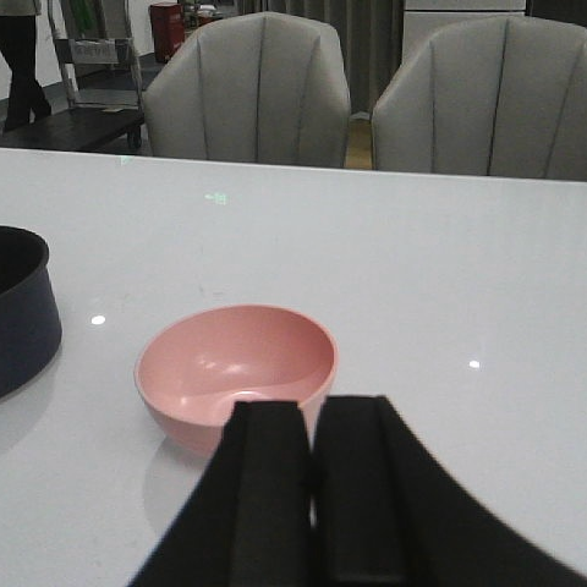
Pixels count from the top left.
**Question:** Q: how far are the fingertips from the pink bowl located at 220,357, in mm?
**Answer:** 344 mm

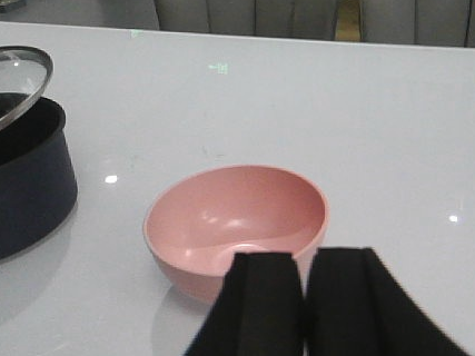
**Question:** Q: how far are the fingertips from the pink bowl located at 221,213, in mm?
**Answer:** 341 mm

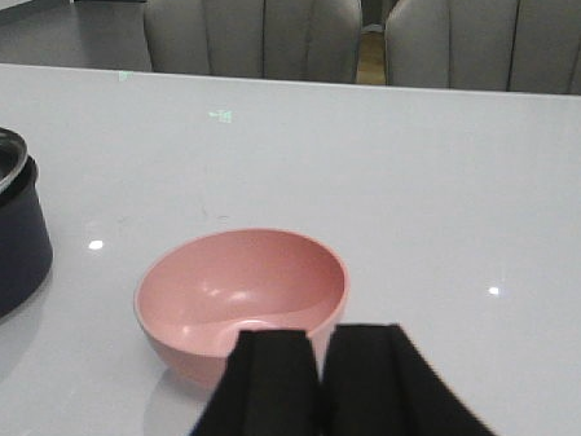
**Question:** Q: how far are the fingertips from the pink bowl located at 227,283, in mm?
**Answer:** 343 mm

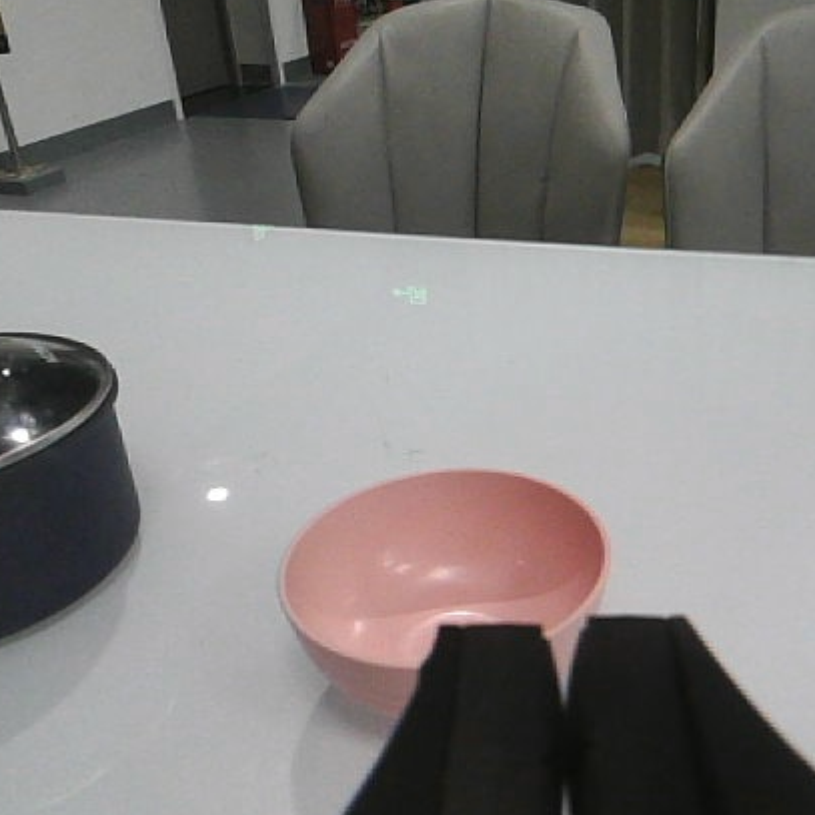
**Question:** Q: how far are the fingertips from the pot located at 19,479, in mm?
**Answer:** 389 mm

